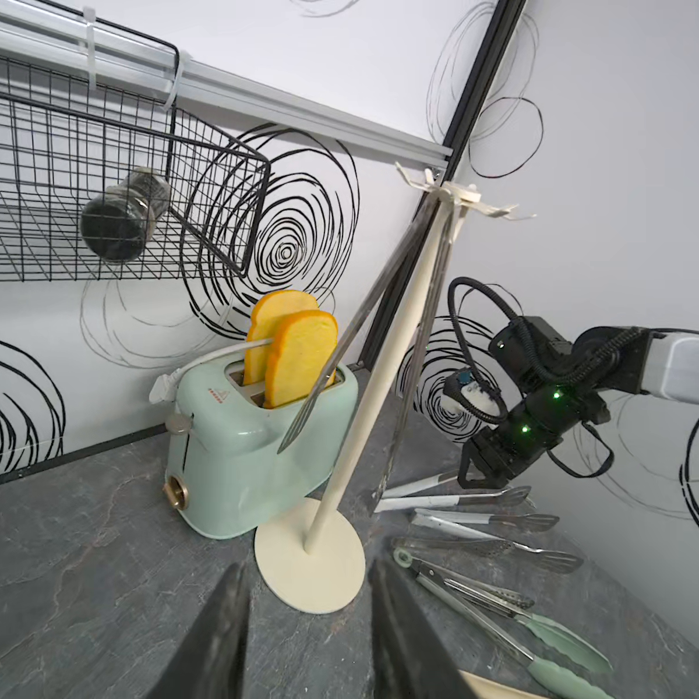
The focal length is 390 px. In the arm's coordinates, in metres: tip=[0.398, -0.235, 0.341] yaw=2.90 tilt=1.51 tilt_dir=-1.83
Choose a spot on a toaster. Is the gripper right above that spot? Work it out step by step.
Toaster: pixel (230, 484)
Spot straight below the gripper: below the image
Error right in the image ≈ -0.015 m
Error up in the image ≈ 0.224 m
Image right, in the arm's axes = (cos(yaw), sin(yaw)) = (cos(2.90), sin(2.90)) = (-0.971, 0.239)
Image up, in the arm's axes = (-sin(yaw), cos(yaw)) = (-0.239, -0.971)
Move = error right · image right + error up · image up = -0.015 · (-0.971, 0.239) + 0.224 · (-0.239, -0.971) = (-0.039, -0.221) m
Goal = tip + move = (0.398, -0.235) + (-0.039, -0.221) = (0.359, -0.456) m
Length of the move = √((-0.039)² + (-0.221)²) = 0.224 m
Lined up (within 0.02 m)? 0.224 ≥ 0.02, so no
